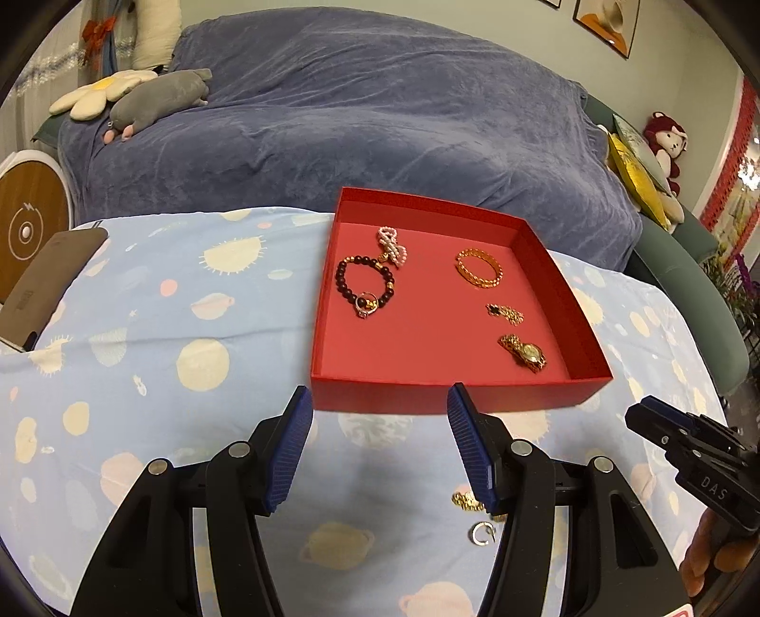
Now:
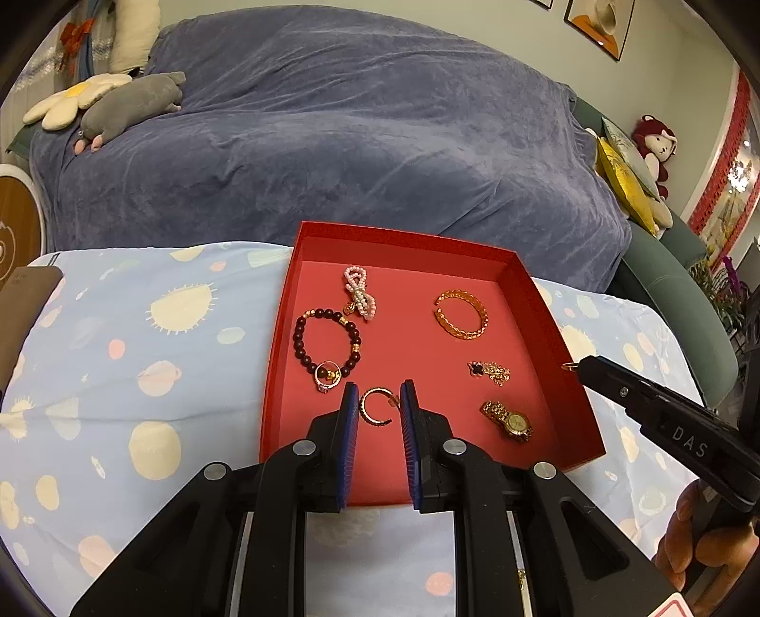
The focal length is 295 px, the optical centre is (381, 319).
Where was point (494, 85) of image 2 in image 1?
[507, 83]
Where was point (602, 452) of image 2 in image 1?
[609, 377]
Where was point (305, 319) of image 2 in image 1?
[346, 263]
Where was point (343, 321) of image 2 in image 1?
[378, 266]
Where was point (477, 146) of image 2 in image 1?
[492, 141]
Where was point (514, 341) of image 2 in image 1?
[526, 293]
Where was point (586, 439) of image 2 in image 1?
[595, 370]
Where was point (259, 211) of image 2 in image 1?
[288, 196]
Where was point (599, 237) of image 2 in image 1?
[610, 227]
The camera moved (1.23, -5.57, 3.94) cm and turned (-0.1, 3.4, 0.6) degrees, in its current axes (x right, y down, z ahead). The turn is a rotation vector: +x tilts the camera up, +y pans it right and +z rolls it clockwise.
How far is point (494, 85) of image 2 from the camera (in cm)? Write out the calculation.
Match in image 1: (507, 83)
Lens distortion: too large to triangulate
Estimated depth: about 88.6 cm
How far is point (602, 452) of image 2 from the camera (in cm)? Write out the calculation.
Match in image 1: (609, 377)
Lens distortion: too large to triangulate
Estimated depth: about 16.0 cm
